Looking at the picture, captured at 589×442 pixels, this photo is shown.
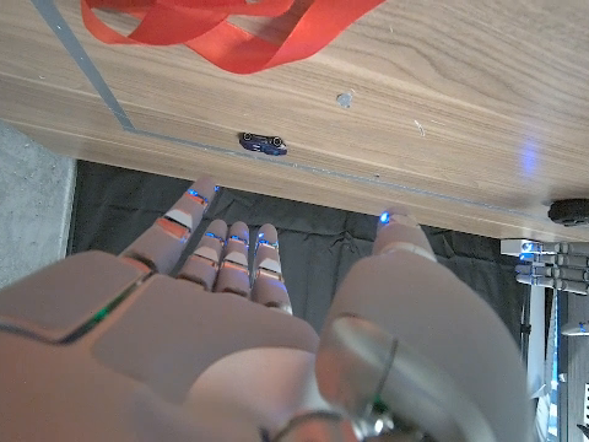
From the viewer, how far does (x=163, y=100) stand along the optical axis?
0.33 m

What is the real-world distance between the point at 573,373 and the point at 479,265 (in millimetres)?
1483

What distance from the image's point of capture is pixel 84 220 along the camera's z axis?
2.320 ft

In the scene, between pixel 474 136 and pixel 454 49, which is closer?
pixel 454 49

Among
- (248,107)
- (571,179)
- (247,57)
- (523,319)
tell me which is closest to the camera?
(247,57)

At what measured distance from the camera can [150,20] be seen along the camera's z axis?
194mm

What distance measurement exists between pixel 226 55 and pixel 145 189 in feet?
2.05

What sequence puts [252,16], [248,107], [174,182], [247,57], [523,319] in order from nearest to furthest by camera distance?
[252,16] → [247,57] → [248,107] → [174,182] → [523,319]

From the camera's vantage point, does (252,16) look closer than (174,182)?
Yes

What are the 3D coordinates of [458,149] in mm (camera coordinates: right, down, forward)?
(213, -86, 366)

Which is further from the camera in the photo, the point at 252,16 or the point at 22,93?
the point at 22,93

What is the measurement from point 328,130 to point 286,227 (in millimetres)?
505

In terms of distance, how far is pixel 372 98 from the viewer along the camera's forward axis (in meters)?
0.28

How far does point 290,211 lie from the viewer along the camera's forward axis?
841mm

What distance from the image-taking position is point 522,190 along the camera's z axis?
0.48 metres

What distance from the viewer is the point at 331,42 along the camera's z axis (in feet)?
0.72

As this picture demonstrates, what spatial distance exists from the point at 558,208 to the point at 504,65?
0.43 m

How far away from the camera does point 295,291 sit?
0.85 meters

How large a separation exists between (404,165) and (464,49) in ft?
0.76

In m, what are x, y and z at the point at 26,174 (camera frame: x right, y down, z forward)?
(-0.540, -0.085, 0.529)

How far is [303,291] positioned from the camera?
2.819 ft

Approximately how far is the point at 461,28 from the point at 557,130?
196 millimetres

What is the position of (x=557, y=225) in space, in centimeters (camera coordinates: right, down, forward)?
(64.1, 1.1, 68.9)
